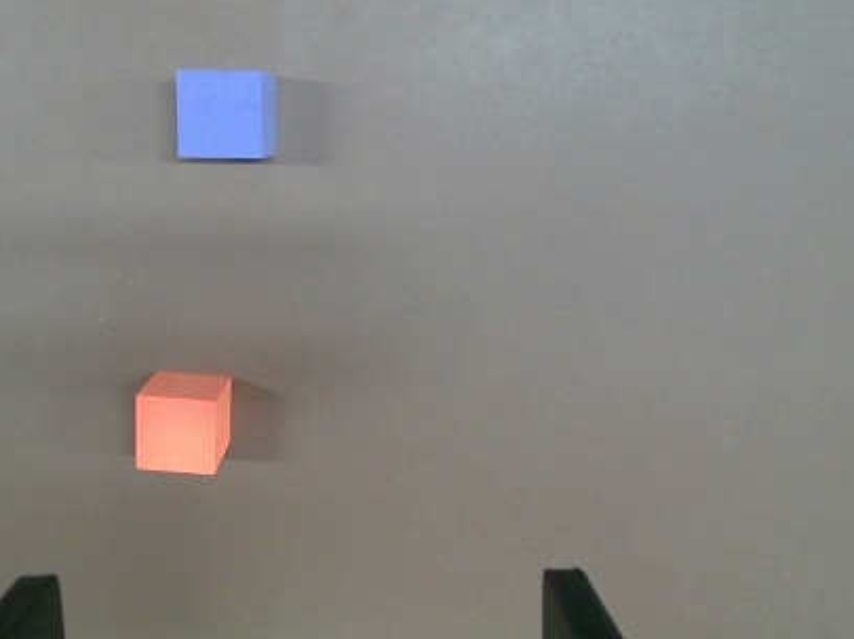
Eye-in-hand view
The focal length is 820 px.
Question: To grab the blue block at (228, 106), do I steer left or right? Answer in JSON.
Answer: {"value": "left"}

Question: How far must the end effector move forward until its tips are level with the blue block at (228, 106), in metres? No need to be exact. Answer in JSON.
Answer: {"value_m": 0.42}

